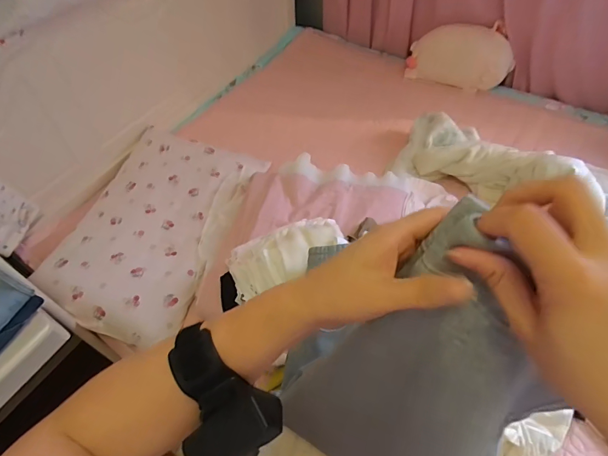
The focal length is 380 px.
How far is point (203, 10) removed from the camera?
3.984 ft

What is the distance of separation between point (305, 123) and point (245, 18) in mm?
435

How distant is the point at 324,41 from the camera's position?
1.575m

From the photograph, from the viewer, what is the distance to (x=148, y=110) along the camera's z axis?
4.020 ft

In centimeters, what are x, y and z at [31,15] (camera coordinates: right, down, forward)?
(-61.1, -47.6, 81.7)

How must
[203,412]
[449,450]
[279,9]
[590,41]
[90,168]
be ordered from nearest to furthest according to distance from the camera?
1. [203,412]
2. [449,450]
3. [90,168]
4. [590,41]
5. [279,9]

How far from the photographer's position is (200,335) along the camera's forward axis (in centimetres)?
27.2

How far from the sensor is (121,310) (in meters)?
0.910

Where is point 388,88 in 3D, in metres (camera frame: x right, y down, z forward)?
(0.309, -0.518, 1.445)

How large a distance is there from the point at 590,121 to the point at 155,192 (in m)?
1.419

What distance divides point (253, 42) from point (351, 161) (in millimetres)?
643

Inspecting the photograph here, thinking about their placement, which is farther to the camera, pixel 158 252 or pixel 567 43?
pixel 567 43

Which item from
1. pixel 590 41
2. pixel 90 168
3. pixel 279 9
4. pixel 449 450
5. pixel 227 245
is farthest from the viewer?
pixel 279 9

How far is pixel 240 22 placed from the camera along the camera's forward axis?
1.358m

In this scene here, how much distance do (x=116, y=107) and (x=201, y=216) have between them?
1.435 feet

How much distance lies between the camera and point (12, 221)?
97.1 centimetres

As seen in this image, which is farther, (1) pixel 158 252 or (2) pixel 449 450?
(1) pixel 158 252

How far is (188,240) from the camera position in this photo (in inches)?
40.81

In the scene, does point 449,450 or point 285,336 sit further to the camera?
point 449,450

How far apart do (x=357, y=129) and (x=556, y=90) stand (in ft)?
2.368

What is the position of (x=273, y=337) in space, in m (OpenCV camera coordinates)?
(-0.022, 0.077, 0.266)

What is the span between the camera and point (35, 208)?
1.043m

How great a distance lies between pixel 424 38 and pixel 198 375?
5.023 feet
